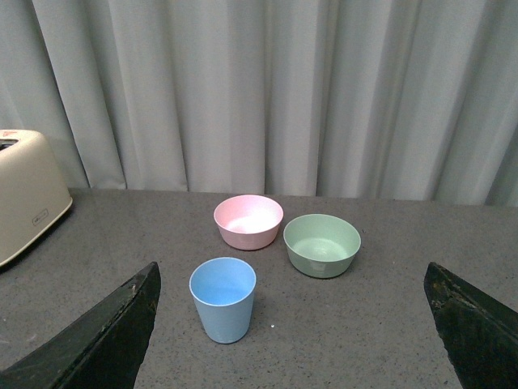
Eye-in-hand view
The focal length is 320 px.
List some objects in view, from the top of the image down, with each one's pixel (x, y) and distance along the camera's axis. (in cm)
- gray curtain: [417, 100]; 61.1 cm
- cream toaster: [34, 193]; 54.3 cm
- pink bowl: [246, 222]; 61.1 cm
- green bowl: [322, 245]; 55.0 cm
- blue cup: [222, 289]; 42.0 cm

